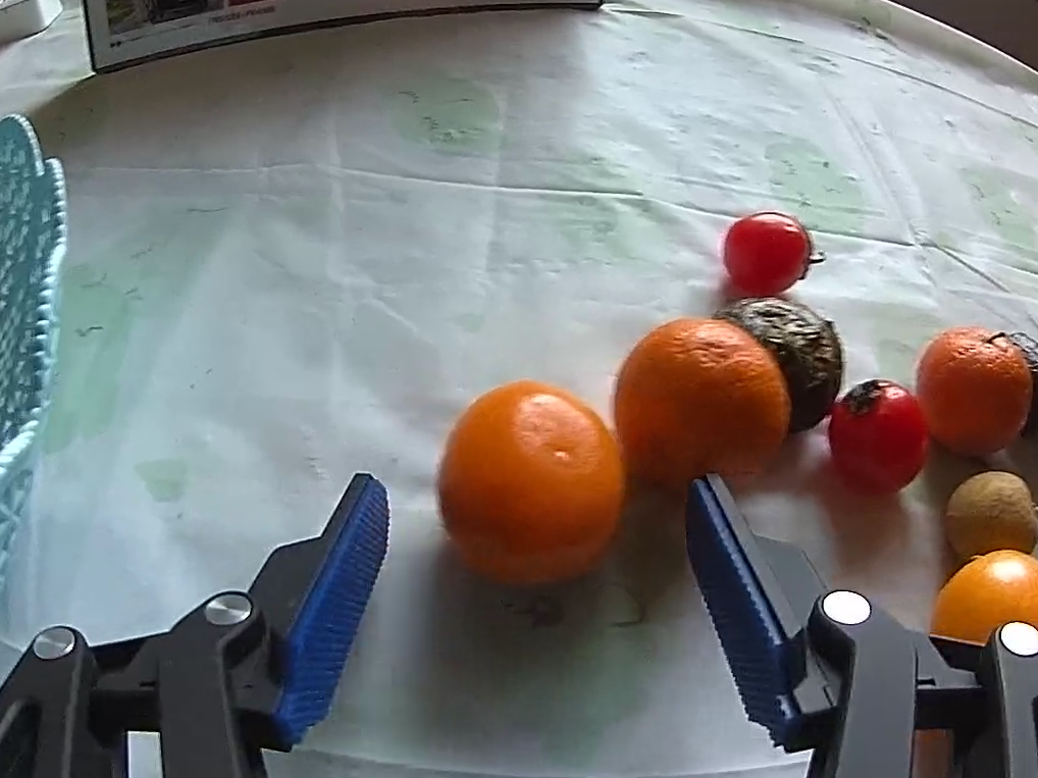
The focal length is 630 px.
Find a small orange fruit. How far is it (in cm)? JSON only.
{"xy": [529, 478], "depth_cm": 10.7}
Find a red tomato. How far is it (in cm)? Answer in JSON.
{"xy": [875, 432], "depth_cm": 13.5}
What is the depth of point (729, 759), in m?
0.102
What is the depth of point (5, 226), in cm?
13.5
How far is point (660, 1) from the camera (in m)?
0.348
